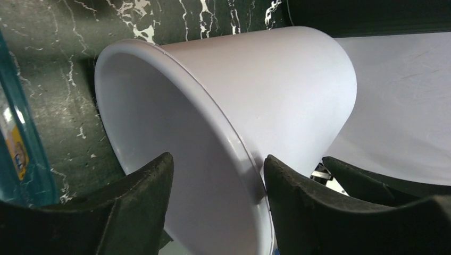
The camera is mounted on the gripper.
Measured only along the gripper's pointing direction, how far away from the fingertips is the teal basket seen at (28, 189)? I need it in inches. Reply in plain English. Projected onto the approach axis, the distance from the fingertips to the teal basket seen at (28, 189) comes to 1.3 in.
Is the container seen at (223, 100) at a distance of less than 3 in from the tips of the gripper fingers? Write 1 for yes and 0 for no. 1
Lateral offset direction of the teal basket seen at (28, 189) relative to the TCP: left or right? Reply in plain English. Relative to the end effector, the teal basket seen at (28, 189) falls on the left.
